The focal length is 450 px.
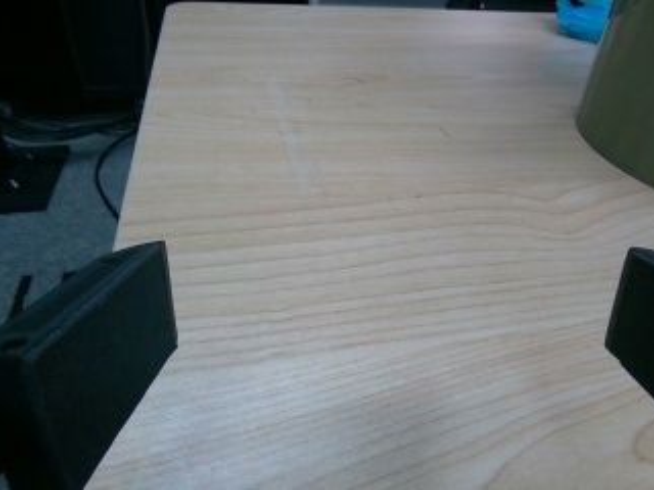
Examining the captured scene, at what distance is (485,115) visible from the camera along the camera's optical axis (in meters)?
0.292

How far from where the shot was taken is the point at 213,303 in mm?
162

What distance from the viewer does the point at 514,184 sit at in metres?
0.230

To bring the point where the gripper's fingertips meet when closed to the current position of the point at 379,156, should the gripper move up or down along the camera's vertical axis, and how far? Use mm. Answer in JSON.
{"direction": "up", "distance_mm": 57}

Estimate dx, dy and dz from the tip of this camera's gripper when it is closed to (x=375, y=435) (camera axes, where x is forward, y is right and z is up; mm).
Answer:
(15, -1, -48)

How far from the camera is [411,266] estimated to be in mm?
180

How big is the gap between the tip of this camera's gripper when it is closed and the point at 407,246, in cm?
8.0

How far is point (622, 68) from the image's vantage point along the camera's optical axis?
236 mm

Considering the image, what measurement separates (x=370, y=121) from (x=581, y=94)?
17.9 cm

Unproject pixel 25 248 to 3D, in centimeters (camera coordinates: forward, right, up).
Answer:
(109.5, -72.1, -0.7)

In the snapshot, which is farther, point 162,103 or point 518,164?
point 162,103

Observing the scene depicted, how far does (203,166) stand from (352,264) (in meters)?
0.101

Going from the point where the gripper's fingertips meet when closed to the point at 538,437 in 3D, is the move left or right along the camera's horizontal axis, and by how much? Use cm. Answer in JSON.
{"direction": "right", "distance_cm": 4.7}

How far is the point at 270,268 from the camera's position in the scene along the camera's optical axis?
6.97 inches

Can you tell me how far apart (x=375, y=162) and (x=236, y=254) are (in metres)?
0.098

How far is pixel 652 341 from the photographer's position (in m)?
0.077

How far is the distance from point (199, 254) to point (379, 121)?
0.150 metres

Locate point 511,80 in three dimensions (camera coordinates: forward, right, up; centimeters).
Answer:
(34.1, 14.6, 13.0)

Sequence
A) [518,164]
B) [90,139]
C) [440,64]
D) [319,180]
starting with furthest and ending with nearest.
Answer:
[90,139], [440,64], [518,164], [319,180]

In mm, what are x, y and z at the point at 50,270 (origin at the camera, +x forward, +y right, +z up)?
(1044, -633, -59)

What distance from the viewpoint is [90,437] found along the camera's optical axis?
66 mm

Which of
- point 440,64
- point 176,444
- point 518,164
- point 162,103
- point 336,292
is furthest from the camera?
point 440,64

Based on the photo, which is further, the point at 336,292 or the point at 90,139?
the point at 90,139

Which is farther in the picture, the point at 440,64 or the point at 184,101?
the point at 440,64

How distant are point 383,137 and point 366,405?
0.558ft

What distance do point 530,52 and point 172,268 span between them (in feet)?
1.257

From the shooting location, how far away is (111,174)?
1322 millimetres
